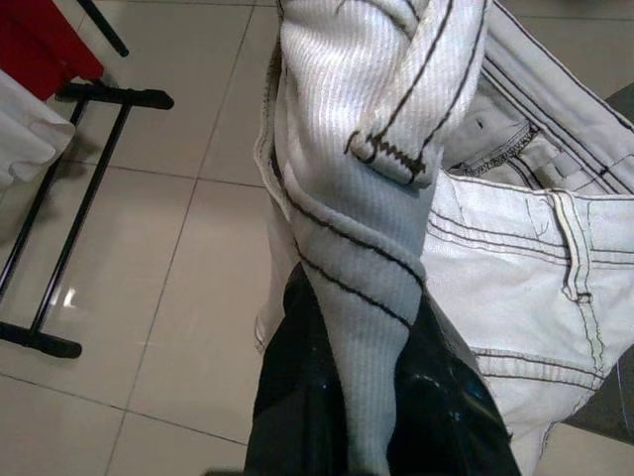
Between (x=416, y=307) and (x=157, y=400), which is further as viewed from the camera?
(x=157, y=400)

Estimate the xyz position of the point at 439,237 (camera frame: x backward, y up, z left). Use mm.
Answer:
(-128, 0, -38)

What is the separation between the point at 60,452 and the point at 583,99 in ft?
3.563

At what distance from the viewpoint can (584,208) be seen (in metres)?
0.180

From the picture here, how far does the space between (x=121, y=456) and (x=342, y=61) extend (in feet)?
3.287

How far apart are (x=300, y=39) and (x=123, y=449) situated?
0.992m

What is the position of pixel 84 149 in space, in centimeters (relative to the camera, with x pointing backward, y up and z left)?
(-103.5, 22.6, 60.4)

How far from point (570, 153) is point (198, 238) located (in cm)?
78.5

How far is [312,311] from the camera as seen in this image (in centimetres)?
6.3

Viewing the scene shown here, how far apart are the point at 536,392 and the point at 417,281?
0.296 ft

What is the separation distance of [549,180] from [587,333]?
0.169m

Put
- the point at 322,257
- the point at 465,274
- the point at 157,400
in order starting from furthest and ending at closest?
the point at 157,400 → the point at 465,274 → the point at 322,257

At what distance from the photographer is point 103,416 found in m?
0.862

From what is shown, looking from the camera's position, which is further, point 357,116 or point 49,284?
point 49,284

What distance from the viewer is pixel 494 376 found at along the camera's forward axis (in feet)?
0.381

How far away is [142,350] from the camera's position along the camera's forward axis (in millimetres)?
879

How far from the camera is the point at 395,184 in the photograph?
0.060m

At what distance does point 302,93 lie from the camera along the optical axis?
2.54 inches

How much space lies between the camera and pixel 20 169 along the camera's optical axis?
864 millimetres

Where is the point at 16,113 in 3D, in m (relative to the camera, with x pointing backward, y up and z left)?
(-0.768, 0.236, 0.578)

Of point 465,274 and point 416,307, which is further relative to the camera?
point 465,274

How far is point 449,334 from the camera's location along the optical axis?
6.2cm

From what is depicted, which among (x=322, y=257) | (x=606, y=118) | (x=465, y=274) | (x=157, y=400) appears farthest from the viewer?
(x=157, y=400)
